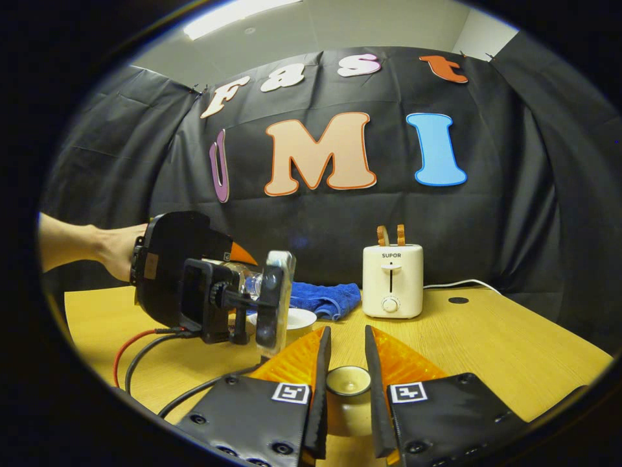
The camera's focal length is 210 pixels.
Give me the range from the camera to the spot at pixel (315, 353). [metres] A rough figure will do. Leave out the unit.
0.10
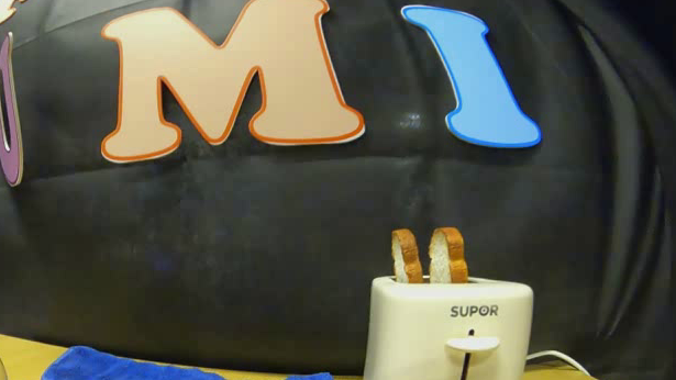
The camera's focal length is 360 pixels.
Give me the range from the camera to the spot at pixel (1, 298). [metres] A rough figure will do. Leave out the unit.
0.41
